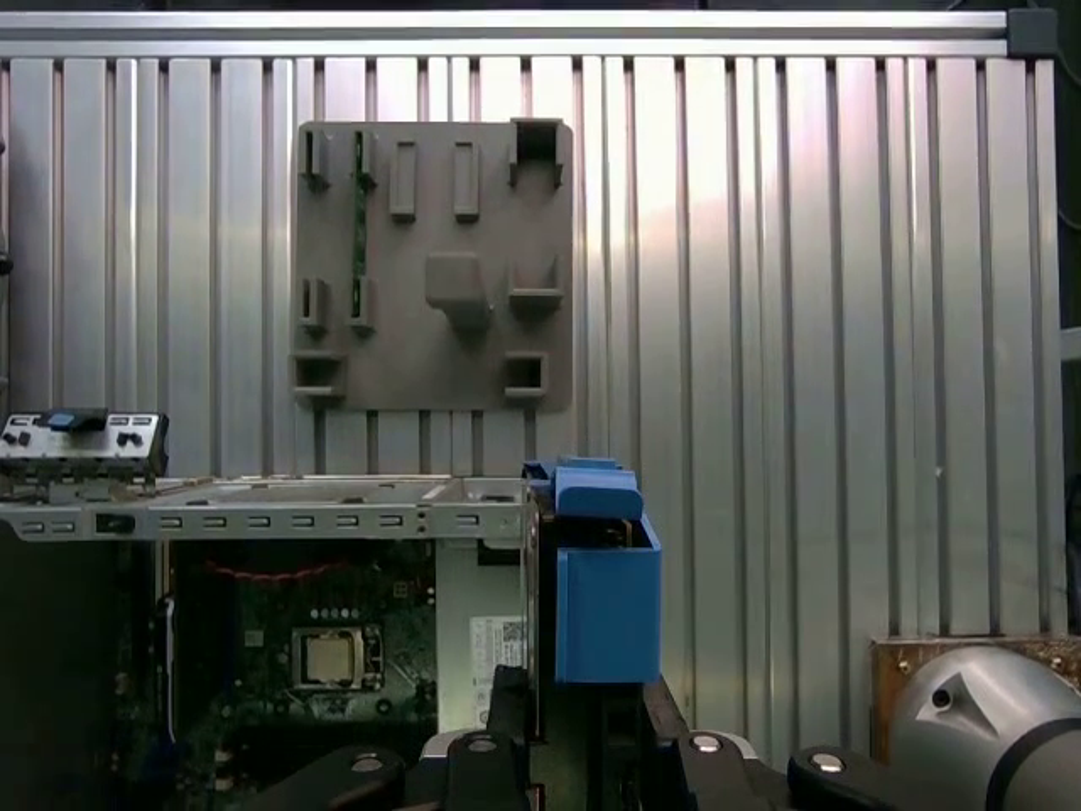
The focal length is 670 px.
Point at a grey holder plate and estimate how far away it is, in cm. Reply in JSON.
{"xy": [433, 296], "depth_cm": 36.1}
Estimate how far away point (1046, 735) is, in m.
0.411
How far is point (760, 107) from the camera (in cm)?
51.6
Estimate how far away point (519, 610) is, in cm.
34.8
